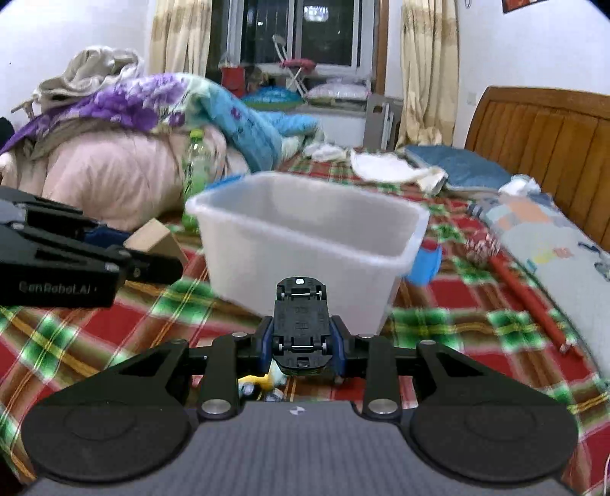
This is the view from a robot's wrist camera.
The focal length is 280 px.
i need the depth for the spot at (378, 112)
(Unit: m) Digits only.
1.89
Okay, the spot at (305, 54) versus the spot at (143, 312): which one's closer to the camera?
spot at (143, 312)
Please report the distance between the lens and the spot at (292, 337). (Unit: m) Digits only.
0.12
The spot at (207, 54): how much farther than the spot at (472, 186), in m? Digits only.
0.92
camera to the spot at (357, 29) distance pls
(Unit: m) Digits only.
2.02
